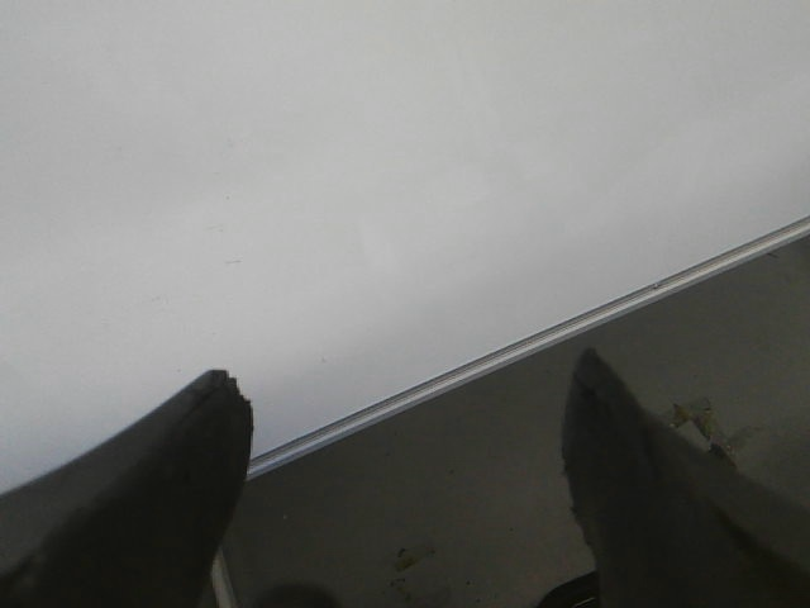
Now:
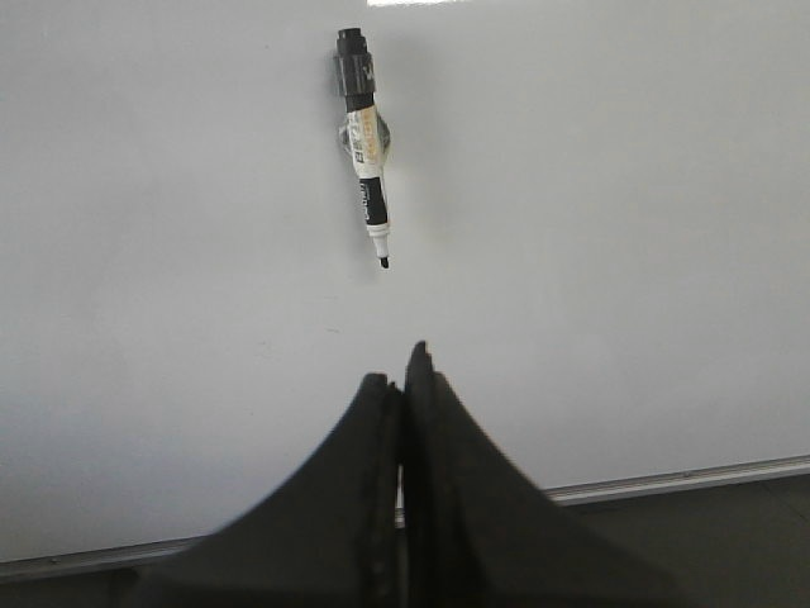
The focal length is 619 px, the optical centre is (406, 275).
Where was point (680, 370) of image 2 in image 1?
[614, 191]
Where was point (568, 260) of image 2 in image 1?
[460, 108]
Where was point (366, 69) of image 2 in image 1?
out of view
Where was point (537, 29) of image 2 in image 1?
out of view
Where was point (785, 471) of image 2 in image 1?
[741, 256]
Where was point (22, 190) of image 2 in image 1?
out of view
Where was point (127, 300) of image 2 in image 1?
out of view
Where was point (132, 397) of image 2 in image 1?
[16, 404]
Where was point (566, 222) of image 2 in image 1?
[445, 63]
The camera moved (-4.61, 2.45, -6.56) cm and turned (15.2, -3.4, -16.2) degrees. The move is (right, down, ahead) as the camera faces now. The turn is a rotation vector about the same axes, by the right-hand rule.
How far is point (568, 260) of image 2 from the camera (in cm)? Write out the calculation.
Same point in image 1: (460, 108)
Lens distortion: small
Without the rotation = (460, 108) rotated by (-15.2, 3.4, 16.2) degrees = (515, 299)
Disparity in x = 515 - 568 = -53 px
Pixels from centre = 515 - 406 = 109 px
Depth = (focal length * move right - pixels from centre * move ahead) / disparity = (619 * (-4.61) - 109 * (-6.56)) / (-53) = (-2853.59 - (-715.04)) / (-53) = -2138.55 / (-53) = 40.4 cm
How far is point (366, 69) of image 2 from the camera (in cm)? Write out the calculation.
Same point in image 1: out of view, so can't triangulate
Estimated depth ≈ 33.5 cm
